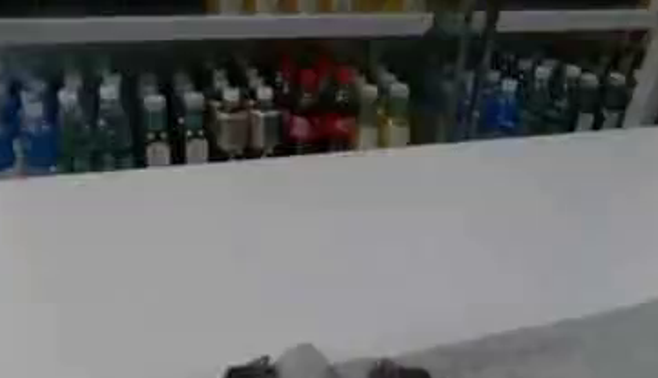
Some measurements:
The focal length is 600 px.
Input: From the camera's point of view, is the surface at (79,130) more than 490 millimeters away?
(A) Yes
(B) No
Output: A
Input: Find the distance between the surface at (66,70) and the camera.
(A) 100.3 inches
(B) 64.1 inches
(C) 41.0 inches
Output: C
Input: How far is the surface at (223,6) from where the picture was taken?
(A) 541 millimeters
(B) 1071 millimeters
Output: B
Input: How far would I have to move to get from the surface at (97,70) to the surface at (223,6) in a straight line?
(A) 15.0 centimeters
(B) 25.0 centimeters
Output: B
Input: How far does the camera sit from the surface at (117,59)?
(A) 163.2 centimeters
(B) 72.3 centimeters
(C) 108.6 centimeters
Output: C
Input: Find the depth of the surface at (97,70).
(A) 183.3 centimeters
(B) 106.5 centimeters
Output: B
